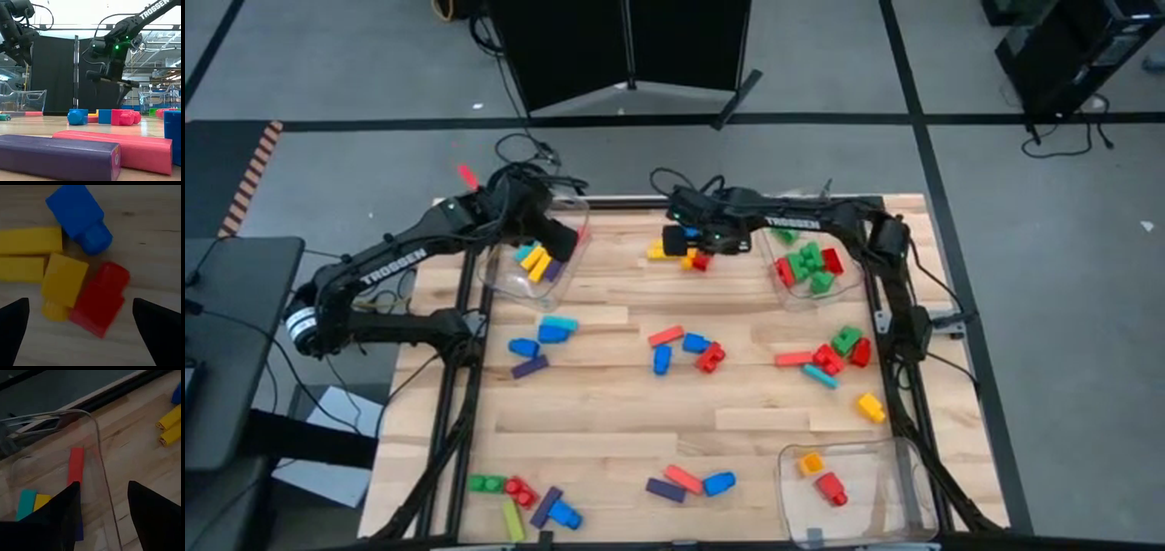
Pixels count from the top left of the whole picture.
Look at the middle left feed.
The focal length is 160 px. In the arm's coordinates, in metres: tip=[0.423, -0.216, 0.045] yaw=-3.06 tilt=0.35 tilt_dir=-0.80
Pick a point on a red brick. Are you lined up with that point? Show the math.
Red brick: pixel (100, 298)
Where the gripper would land: (86, 296)
Offset right in the image ~ 0.011 m
Offset up in the image ~ -0.001 m
Image right, in the arm's axes = (cos(yaw), sin(yaw)) = (cos(-3.06), sin(-3.06)) = (-0.997, -0.082)
Image up, in the arm's axes = (-sin(yaw), cos(yaw)) = (0.082, -0.997)
Move = offset right * image right + offset up * image up = 0.011 * (-0.997, -0.082) + (-0.001) * (0.082, -0.997) = (-0.011, 0.000) m
New position = tip + move = (0.423, -0.216) + (-0.011, 0.000) = (0.412, -0.216) m
Distance to move = sqrt((-0.011)**2 + 0.000**2) = 0.011 m
Lined up (within 0.02 m)? 0.011 < 0.02, so yes
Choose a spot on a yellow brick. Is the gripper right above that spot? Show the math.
Yellow brick: pixel (63, 283)
Where the gripper would land: (86, 296)
Offset right in the image ~ -0.018 m
Offset up in the image ~ 0.011 m
Image right, in the arm's axes = (cos(yaw), sin(yaw)) = (cos(-3.06), sin(-3.06)) = (-0.997, -0.082)
Image up, in the arm's axes = (-sin(yaw), cos(yaw)) = (0.082, -0.997)
Move = offset right * image right + offset up * image up = -0.018 * (-0.997, -0.082) + 0.011 * (0.082, -0.997) = (0.019, -0.009) m
New position = tip + move = (0.423, -0.216) + (0.019, -0.009) = (0.442, -0.225) m
Distance to move = sqrt(0.019**2 + (-0.009)**2) = 0.021 m
Lined up (within 0.02 m)? 0.021 >= 0.02, so no
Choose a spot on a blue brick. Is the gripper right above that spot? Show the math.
Blue brick: pixel (77, 217)
Where the gripper would land: (86, 296)
Offset right in the image ~ -0.007 m
Offset up in the image ~ 0.062 m
Image right, in the arm's axes = (cos(yaw), sin(yaw)) = (cos(-3.06), sin(-3.06)) = (-0.997, -0.082)
Image up, in the arm's axes = (-sin(yaw), cos(yaw)) = (0.082, -0.997)
Move = offset right * image right + offset up * image up = -0.007 * (-0.997, -0.082) + 0.062 * (0.082, -0.997) = (0.012, -0.061) m
New position = tip + move = (0.423, -0.216) + (0.012, -0.061) = (0.435, -0.277) m
Distance to move = sqrt(0.012**2 + (-0.061)**2) = 0.062 m
Lined up (within 0.02 m)? 0.062 >= 0.02, so no
